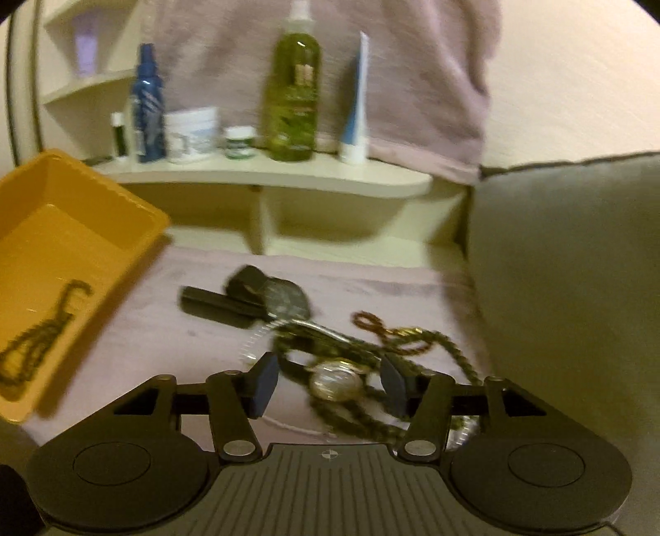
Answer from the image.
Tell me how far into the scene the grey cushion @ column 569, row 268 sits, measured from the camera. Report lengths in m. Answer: Roughly 0.155 m from the viewpoint.
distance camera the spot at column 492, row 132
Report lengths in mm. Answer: Roughly 295 mm.
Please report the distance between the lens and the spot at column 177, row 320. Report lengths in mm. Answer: The depth is 242 mm.
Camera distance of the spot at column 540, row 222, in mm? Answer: The spot at column 540, row 222 sits about 191 mm away.
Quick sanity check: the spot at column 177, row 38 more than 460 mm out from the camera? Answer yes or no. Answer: no
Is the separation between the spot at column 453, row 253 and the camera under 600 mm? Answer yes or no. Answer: yes
